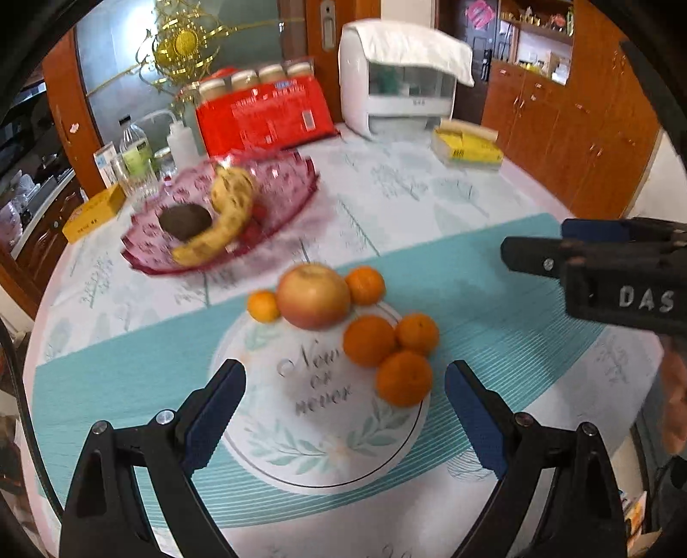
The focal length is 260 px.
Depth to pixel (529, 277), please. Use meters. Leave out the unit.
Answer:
0.286
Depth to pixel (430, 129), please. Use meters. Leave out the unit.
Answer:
0.536
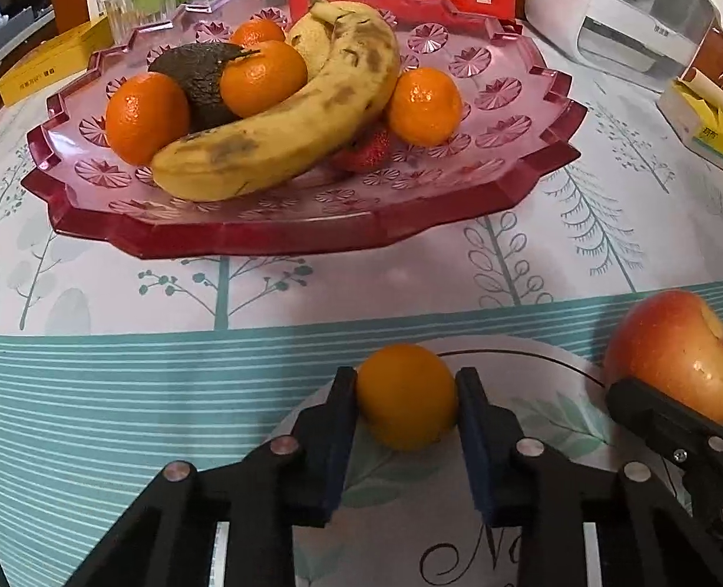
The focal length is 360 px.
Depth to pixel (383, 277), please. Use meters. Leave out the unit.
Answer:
0.154
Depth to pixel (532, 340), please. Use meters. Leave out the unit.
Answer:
0.142
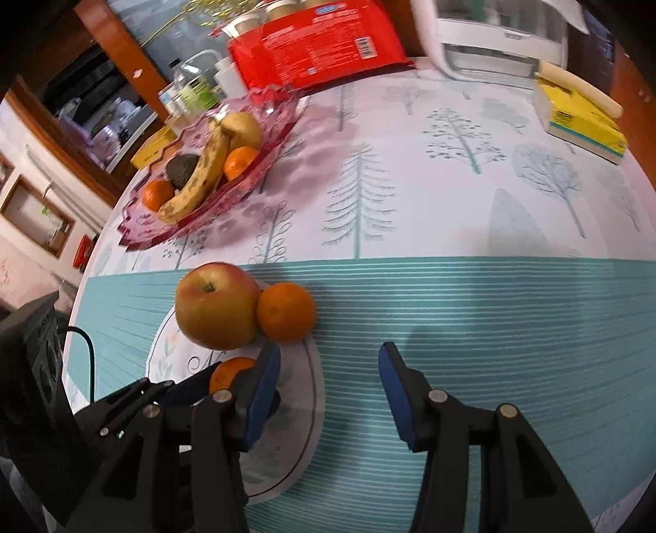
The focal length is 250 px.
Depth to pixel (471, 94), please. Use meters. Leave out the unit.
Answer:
0.238
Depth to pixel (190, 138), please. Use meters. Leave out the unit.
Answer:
0.302
